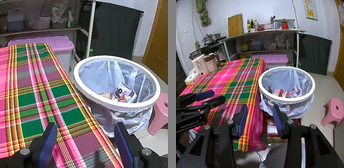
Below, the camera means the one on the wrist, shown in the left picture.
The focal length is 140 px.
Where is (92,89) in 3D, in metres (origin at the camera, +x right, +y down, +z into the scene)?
(0.027, 0.017, 0.442)

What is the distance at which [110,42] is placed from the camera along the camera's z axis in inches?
55.55

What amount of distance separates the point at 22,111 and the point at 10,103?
0.038 m

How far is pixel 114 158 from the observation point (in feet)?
0.589

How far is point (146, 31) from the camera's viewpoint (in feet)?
4.717

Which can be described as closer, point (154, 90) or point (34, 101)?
point (34, 101)

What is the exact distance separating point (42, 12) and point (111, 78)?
1099mm

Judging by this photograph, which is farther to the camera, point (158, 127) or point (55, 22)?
point (55, 22)

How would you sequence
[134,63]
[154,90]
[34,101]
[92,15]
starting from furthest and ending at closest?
[92,15] → [134,63] → [154,90] → [34,101]

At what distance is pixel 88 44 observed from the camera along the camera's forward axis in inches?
42.15

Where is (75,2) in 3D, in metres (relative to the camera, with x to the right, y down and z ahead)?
(-0.089, -0.808, 1.174)

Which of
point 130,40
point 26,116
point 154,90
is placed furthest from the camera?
point 130,40

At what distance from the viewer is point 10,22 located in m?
0.982

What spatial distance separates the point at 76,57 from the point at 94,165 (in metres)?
1.349

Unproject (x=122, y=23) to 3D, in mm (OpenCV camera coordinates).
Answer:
(407, -649, 1314)

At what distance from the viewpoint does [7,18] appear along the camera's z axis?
95.1cm

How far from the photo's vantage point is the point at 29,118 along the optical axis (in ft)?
0.737

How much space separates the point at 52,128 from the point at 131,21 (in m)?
1.515

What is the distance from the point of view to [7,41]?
112.2cm

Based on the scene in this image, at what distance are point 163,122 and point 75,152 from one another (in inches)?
30.34

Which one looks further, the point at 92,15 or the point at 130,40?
the point at 130,40

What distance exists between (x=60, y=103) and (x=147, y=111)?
0.222 meters

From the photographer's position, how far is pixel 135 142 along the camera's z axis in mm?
84
